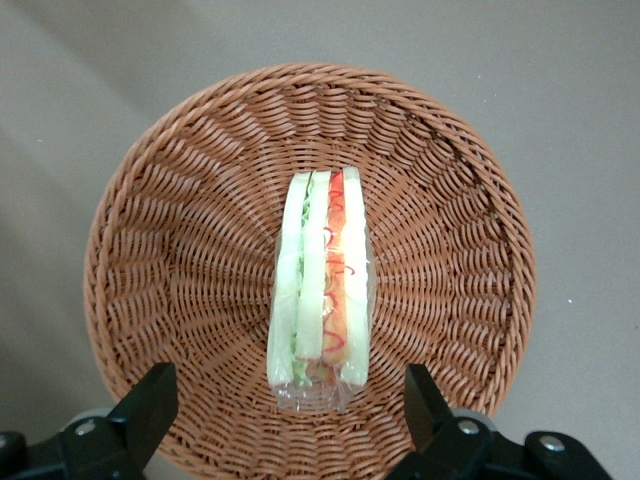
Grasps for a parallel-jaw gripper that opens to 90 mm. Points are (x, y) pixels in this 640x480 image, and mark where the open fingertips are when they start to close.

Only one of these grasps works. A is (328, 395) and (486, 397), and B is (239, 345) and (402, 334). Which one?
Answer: B

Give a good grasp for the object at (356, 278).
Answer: [[243, 336], [396, 318]]

